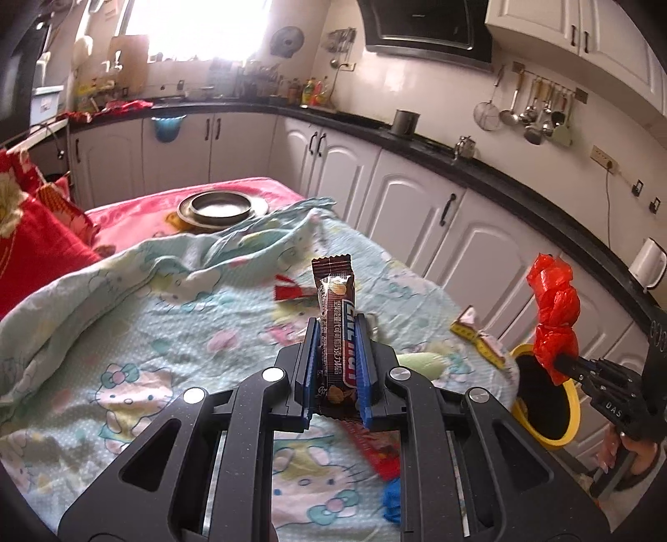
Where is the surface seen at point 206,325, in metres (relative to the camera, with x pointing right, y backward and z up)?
(-0.150, -0.274, -0.071)

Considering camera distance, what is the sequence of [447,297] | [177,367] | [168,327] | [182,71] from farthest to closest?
[182,71]
[447,297]
[168,327]
[177,367]

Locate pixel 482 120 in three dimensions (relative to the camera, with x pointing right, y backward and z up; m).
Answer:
(0.786, -1.023, 0.765)

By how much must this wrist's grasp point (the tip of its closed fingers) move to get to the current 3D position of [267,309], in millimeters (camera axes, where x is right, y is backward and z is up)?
(-86, -196, -23)

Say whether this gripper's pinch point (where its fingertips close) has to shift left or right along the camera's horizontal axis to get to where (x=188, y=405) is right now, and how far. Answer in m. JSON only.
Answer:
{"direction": "left", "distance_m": 0.040}

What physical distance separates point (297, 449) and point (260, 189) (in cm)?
60.1

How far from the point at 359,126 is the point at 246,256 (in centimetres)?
98.3

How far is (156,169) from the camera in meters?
1.08

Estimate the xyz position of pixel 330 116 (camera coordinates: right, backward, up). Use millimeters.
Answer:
(-13, -1160, 764)

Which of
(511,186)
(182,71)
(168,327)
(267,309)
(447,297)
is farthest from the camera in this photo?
(182,71)

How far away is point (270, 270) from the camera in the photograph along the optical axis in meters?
0.39

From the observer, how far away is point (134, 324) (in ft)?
0.78

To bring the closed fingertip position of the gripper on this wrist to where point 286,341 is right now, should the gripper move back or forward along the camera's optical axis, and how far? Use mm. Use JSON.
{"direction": "forward", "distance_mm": 167}

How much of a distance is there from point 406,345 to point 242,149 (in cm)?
148.0

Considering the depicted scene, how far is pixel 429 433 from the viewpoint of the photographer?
4.9 centimetres

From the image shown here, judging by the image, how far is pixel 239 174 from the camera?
4.821 ft

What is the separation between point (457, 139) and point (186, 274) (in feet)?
4.76

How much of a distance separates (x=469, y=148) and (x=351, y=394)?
4.412 feet

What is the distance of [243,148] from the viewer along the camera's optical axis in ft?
4.54

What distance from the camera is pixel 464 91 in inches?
41.25

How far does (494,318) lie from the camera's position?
792mm

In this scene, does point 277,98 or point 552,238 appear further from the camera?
point 277,98

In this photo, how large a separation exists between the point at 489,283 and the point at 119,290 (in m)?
0.99

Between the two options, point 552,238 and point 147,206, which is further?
point 552,238

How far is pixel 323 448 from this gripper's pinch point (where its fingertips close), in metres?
0.16

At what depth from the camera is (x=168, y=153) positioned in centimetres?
107.4

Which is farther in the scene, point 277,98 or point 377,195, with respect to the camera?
point 277,98
